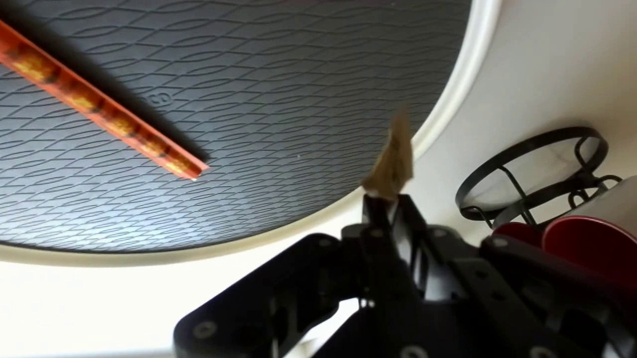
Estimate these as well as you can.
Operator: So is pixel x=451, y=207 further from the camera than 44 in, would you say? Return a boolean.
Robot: False
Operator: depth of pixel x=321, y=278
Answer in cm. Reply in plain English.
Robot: Seen from the camera, pixel x=321, y=278 lies at a depth of 11.7 cm.
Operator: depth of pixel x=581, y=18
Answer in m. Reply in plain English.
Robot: The distance from the camera to pixel x=581, y=18 is 0.257 m.
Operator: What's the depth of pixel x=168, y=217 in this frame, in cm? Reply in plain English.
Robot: The depth of pixel x=168, y=217 is 33.7 cm.
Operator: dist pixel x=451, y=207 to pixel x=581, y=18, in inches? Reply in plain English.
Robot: The segment joining pixel x=451, y=207 and pixel x=581, y=18 has a length of 10.7 in.
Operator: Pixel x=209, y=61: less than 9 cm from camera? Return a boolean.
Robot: False
